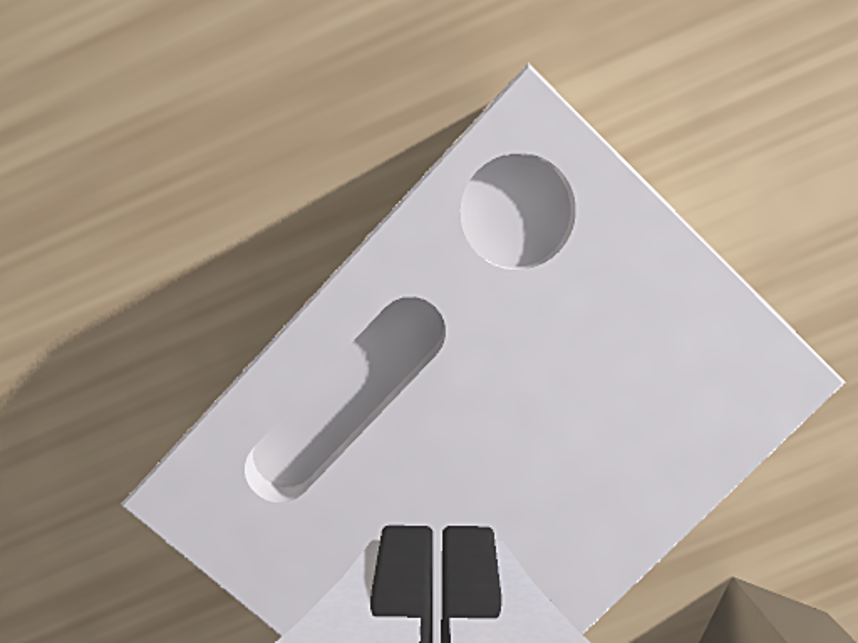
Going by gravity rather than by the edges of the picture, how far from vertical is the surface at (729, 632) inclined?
around 0°
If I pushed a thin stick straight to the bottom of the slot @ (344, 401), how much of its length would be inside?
around 0.7 cm
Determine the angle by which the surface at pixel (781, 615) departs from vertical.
around 0°
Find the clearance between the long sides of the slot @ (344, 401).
around 1.1 cm
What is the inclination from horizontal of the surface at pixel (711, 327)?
around 0°
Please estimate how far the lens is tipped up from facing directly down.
around 10°
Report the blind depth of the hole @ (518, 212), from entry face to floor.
around 0.4 cm
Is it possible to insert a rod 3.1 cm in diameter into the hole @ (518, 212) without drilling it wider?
no
